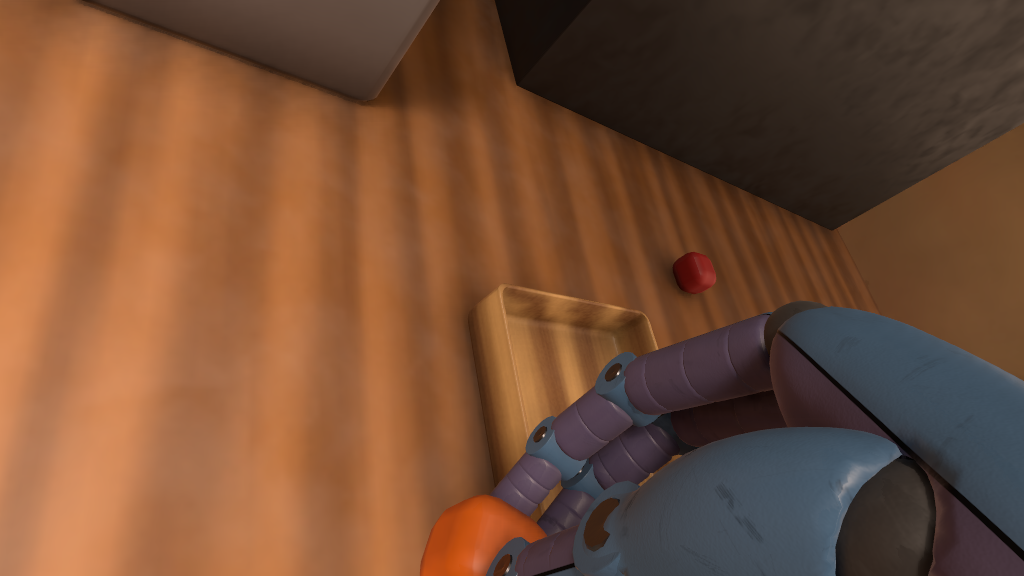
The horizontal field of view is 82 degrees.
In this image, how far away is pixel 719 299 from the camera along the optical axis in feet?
1.842

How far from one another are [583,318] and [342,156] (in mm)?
183

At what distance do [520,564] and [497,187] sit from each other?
32.6cm

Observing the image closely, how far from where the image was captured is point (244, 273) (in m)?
0.282

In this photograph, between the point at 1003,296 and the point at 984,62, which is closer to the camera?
the point at 984,62

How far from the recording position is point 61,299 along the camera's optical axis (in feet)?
0.756

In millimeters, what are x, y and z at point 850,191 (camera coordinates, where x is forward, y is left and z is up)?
(788, -449, 128)

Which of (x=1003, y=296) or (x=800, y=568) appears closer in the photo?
(x=800, y=568)

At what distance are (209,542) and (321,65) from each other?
0.263 meters

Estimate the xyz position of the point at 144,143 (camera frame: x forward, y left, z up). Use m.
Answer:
(0.283, 0.175, 0.069)

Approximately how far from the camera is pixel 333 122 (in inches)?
14.39

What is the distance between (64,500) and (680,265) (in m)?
0.444

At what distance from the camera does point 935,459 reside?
0.073 metres

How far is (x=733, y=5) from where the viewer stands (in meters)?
0.488

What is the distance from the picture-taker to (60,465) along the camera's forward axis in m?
0.206

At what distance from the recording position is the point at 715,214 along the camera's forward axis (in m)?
0.651

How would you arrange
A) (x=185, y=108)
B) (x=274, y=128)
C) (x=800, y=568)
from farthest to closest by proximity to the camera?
(x=274, y=128) > (x=185, y=108) > (x=800, y=568)

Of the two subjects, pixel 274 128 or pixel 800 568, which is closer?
pixel 800 568

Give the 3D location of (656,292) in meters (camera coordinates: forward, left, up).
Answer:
(0.499, -0.121, -0.004)

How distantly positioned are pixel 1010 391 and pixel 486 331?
268 mm

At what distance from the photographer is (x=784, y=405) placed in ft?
0.357

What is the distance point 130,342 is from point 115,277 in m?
0.030

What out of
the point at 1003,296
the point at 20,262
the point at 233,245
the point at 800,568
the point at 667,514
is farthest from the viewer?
the point at 1003,296
